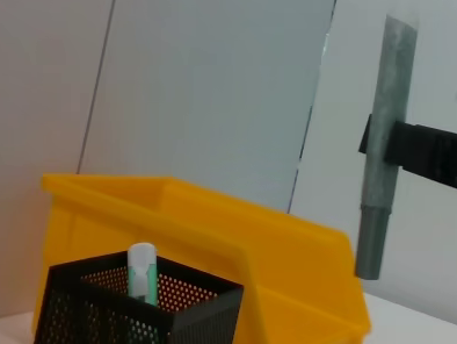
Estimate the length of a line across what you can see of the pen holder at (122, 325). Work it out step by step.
Real span ≈ 9.4 cm
Edge pixels: (38, 325), (236, 325)
Span in pixels = 236 - 38 = 198 px
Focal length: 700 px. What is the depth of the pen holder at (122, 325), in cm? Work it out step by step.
Depth = focal length * real span / span in pixels = 700 * 9.4 / 198 = 33.2 cm
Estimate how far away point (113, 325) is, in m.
0.318
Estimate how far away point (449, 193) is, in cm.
85.0
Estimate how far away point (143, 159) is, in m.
0.651
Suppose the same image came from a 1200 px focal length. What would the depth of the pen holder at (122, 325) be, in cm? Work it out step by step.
Depth = focal length * real span / span in pixels = 1200 * 9.4 / 198 = 57.0 cm
